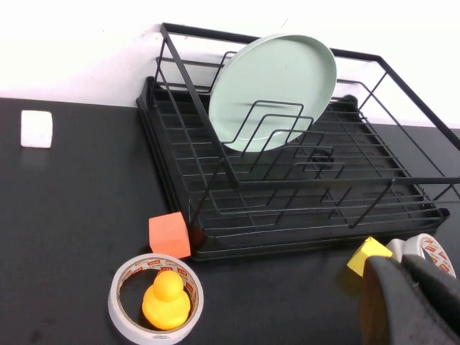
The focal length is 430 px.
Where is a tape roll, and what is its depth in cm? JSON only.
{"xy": [147, 262], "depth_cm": 47.0}
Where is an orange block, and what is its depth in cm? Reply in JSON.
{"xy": [168, 233], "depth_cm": 48.0}
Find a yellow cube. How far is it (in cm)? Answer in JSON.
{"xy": [371, 247], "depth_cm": 58.6}
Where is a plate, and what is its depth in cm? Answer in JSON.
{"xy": [280, 78], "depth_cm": 61.6}
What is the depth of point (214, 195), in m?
0.597
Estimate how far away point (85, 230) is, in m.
0.489
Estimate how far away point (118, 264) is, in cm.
47.2
